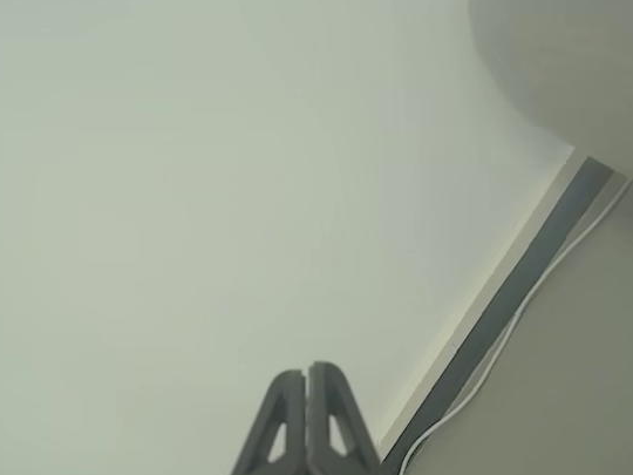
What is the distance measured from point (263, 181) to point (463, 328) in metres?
0.35

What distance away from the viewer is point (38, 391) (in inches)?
28.30

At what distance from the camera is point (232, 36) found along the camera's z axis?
0.62 metres

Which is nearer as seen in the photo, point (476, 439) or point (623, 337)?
point (623, 337)

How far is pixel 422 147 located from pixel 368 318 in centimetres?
23.2

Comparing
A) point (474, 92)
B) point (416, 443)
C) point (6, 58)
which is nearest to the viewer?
point (6, 58)

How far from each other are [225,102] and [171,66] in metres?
0.06

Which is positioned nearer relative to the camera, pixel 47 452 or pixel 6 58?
pixel 6 58

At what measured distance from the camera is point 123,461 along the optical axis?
785 millimetres

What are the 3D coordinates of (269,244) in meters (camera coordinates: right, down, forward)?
(-0.060, 0.010, 0.709)

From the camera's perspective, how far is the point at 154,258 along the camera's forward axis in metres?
0.69

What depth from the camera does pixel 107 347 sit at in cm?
71.6

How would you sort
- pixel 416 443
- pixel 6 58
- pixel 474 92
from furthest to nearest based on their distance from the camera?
pixel 416 443, pixel 474 92, pixel 6 58

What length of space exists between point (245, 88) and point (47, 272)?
30.9cm

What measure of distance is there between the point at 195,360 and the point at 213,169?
257 millimetres

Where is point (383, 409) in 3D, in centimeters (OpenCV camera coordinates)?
(10.0, 25.8, 84.0)

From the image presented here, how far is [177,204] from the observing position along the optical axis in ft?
2.19

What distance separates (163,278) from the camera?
698mm

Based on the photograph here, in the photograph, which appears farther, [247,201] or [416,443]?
[416,443]

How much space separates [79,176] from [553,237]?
590mm

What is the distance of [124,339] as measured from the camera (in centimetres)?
71.7

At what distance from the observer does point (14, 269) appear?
2.155ft

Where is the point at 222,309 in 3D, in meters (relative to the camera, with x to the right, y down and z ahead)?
(-0.122, 0.091, 0.728)
